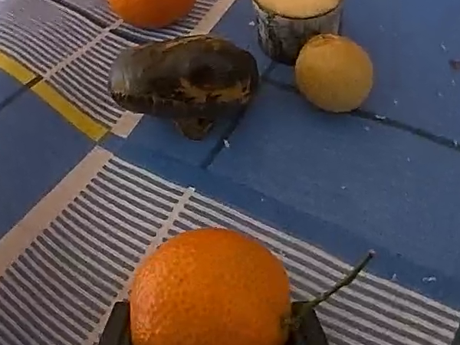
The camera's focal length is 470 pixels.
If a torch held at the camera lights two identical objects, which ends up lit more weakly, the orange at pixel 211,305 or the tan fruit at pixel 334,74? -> The tan fruit.
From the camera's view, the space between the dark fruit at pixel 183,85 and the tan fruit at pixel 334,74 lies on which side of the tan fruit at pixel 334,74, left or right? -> Left.
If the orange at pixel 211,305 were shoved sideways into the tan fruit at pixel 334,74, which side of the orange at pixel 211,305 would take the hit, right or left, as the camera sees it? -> Right.
